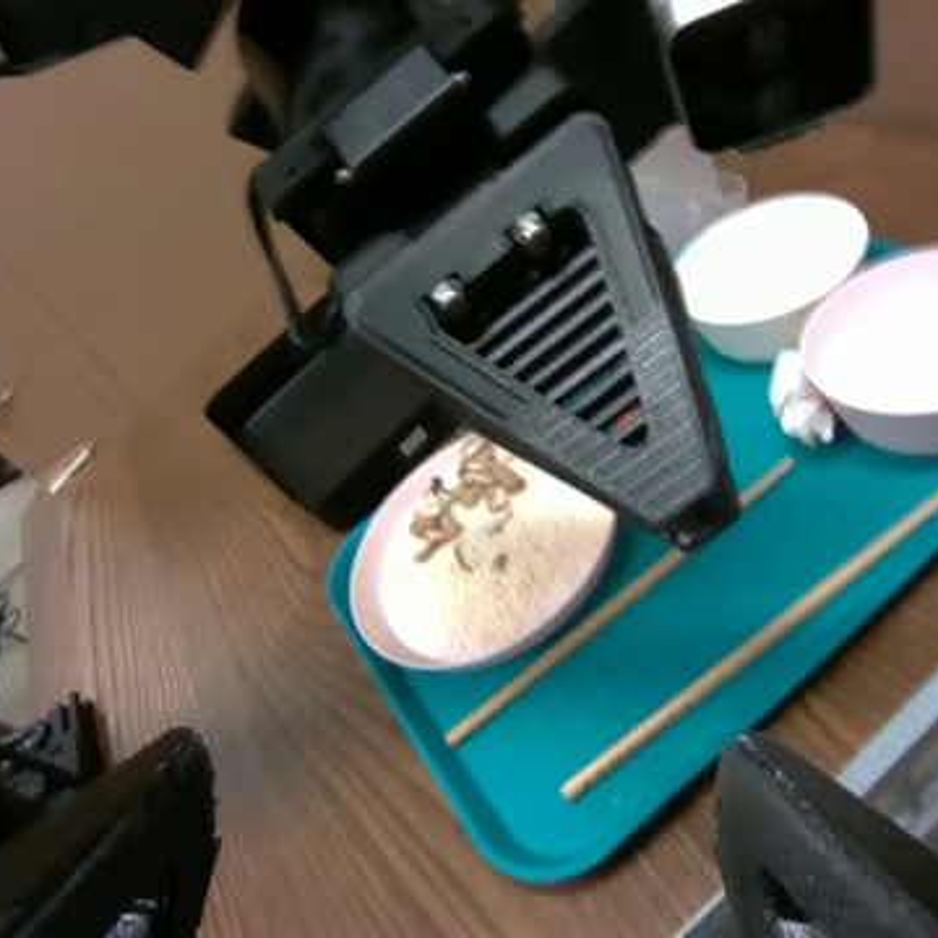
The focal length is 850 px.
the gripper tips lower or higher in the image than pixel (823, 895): higher
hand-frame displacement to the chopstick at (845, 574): right by 18.0 cm, down by 14.3 cm, forward by 27.3 cm
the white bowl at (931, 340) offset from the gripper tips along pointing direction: 35.1 cm
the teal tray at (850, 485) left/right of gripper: right
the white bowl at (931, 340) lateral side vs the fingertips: right
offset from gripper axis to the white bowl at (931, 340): right by 23.8 cm, down by 5.0 cm
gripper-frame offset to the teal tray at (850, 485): right by 19.8 cm, down by 12.0 cm, forward by 32.2 cm
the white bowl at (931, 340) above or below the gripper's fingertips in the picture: above
